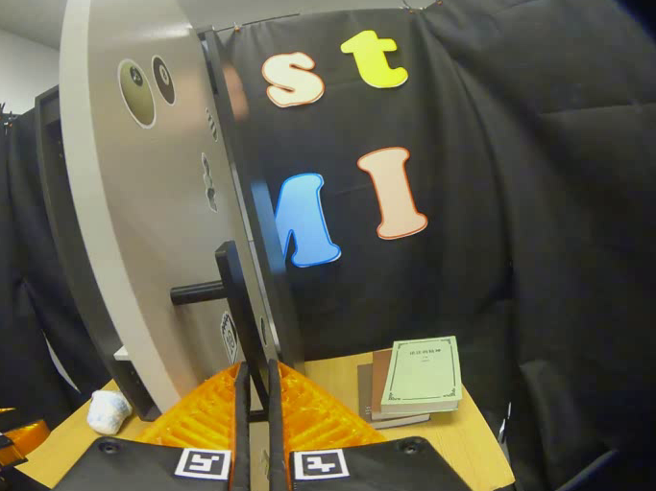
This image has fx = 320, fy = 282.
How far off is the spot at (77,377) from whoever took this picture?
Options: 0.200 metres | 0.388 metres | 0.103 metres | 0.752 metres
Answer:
0.752 metres
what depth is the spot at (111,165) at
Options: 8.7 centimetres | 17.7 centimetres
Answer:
8.7 centimetres
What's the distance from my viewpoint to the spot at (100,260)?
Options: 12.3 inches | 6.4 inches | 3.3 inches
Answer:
3.3 inches
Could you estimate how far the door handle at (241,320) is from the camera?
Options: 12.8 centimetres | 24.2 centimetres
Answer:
12.8 centimetres
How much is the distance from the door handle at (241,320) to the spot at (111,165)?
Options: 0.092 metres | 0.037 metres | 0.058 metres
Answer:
0.092 metres
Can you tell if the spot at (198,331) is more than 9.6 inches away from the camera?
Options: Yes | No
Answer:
No
